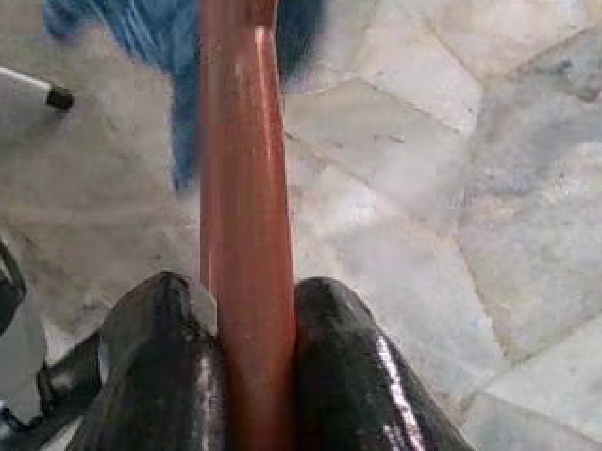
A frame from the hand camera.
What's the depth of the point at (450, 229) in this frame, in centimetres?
85.1 centimetres
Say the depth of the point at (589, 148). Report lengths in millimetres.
888 millimetres
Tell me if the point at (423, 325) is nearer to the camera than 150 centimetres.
Yes
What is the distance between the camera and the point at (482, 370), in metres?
0.793 metres
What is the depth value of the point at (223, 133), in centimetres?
9.9 centimetres
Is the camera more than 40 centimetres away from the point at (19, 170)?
Yes
